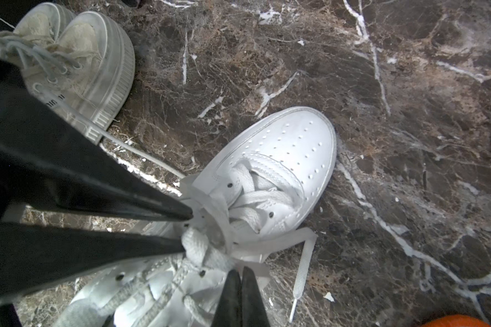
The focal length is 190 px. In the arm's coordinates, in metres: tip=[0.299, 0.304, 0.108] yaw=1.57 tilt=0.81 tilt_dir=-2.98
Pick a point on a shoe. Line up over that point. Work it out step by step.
Shoe: at (83, 67)
Where the gripper would land: (254, 260)
Gap right in the image ≈ -0.192 m
Gap up in the image ≈ 0.197 m
Image right, in the arm's axes = (cos(yaw), sin(yaw)) = (cos(1.57), sin(1.57)) = (0.001, 1.000)
Image up, in the arm's axes = (-sin(yaw), cos(yaw)) = (-1.000, 0.001)
Move = gap right * image right + gap up * image up = -0.192 * (0.001, 1.000) + 0.197 * (-1.000, 0.001) = (-0.197, -0.192) m
Goal = tip + move = (0.299, 0.304) + (-0.197, -0.192) = (0.102, 0.112) m
Length of the move = sqrt((-0.197)^2 + (-0.192)^2) = 0.275 m
Lined up before moving (within 0.02 m)? 0.275 >= 0.02, so no
